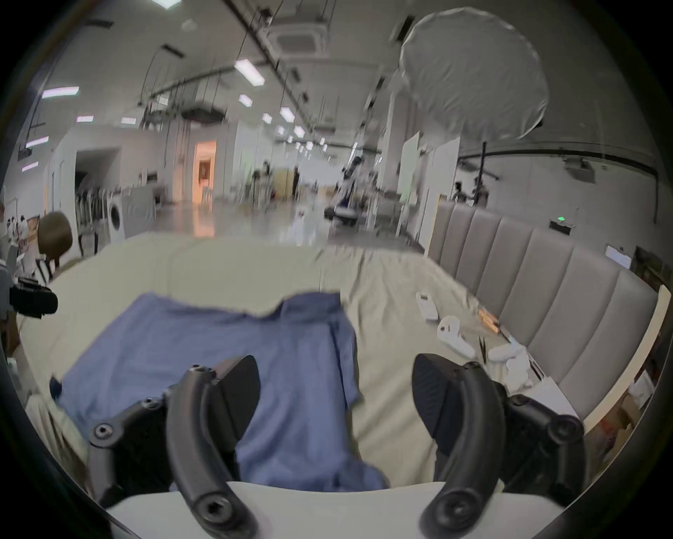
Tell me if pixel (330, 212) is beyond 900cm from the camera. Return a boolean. False
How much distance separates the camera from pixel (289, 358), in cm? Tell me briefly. It's about 36.1cm away.
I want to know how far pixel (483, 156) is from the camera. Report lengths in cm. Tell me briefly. Maybe 102.7cm.
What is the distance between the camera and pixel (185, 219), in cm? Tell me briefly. It's 371.3cm away.
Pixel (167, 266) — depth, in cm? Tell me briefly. About 60.1cm.
